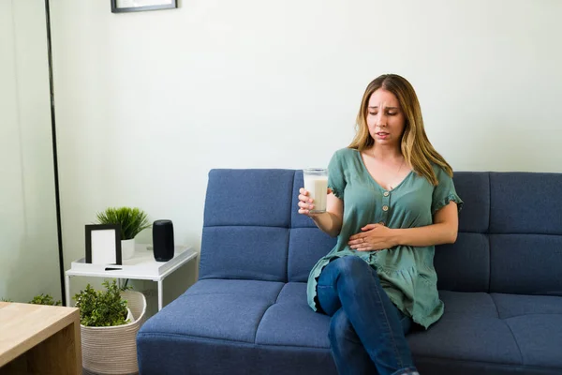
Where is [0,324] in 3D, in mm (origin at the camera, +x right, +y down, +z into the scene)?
(-908, 444, 1594)

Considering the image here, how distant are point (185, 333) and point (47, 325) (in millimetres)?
453

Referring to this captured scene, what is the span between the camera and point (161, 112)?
247 centimetres

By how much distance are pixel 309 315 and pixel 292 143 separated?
94 cm

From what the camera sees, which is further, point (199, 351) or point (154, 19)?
point (154, 19)

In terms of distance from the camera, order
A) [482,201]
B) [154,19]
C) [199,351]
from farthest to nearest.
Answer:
[154,19] → [482,201] → [199,351]

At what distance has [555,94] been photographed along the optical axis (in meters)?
2.12

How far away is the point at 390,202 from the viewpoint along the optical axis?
1784mm

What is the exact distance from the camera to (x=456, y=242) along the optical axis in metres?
1.96

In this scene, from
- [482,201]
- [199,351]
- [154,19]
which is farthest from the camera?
[154,19]

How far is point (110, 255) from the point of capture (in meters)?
2.19

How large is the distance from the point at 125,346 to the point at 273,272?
2.19 ft

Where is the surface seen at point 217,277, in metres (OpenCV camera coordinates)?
(-0.27, 0.38, 2.10)

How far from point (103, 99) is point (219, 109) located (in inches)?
24.7

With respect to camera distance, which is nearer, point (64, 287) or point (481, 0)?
point (481, 0)

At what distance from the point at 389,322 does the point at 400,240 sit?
1.33 ft

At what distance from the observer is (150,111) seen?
97.7 inches

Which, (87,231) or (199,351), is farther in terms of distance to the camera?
(87,231)

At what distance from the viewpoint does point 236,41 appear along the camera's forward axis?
7.70 feet

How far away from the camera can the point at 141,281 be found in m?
2.58

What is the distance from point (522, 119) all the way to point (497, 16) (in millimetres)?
456

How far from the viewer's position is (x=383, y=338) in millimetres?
1364

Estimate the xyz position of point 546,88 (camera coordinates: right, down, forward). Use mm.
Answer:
(1144, -426, 2121)
